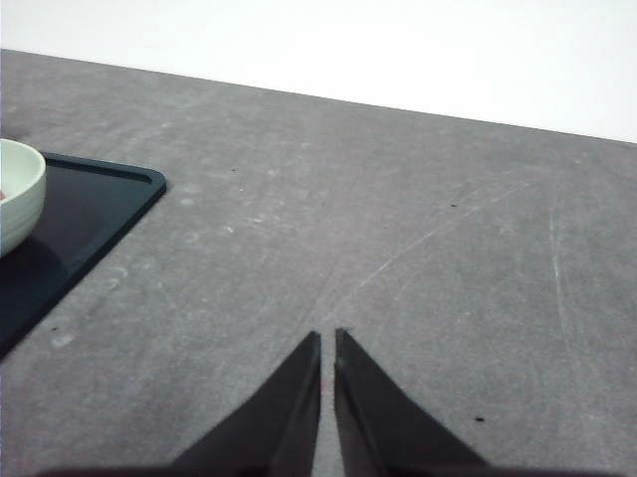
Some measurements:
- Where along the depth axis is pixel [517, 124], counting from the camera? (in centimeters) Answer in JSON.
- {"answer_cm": 69.2}
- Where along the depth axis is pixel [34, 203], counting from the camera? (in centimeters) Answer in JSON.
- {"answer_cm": 28.8}
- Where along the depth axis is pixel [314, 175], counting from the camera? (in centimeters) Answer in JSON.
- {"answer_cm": 47.6}
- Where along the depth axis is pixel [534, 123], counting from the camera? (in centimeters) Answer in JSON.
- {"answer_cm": 68.7}
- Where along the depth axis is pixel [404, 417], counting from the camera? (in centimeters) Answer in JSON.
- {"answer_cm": 8.0}
